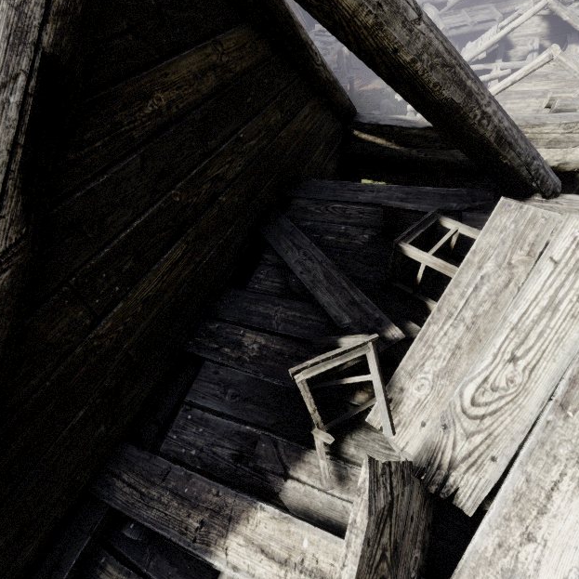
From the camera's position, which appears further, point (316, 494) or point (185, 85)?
point (185, 85)

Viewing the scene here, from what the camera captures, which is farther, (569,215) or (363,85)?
(363,85)

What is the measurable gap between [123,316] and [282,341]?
127cm

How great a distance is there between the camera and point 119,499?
2077 millimetres

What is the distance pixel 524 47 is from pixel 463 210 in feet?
99.2

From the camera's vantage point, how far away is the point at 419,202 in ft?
11.5

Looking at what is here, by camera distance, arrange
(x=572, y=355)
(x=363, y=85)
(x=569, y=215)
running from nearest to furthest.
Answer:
(x=572, y=355) → (x=569, y=215) → (x=363, y=85)

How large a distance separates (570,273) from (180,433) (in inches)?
111

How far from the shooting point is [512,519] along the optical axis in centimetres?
141

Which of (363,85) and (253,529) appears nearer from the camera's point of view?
(253,529)

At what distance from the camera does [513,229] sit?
2003mm

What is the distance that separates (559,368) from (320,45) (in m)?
26.0

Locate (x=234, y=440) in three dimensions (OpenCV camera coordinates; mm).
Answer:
(-410, 1137, 2220)

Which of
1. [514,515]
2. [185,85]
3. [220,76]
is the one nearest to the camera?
[514,515]

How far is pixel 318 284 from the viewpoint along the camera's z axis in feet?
9.30

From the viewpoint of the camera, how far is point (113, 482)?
215 centimetres

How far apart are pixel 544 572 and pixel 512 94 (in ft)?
63.6

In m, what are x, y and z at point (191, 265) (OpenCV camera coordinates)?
(-0.88, -0.22, 2.68)

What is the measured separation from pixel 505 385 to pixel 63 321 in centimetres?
257

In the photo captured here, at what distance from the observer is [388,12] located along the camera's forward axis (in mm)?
1983

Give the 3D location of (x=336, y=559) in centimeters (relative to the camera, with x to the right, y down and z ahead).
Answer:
(27, 153, 166)

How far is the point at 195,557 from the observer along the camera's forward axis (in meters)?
1.84

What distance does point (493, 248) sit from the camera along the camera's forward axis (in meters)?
2.01
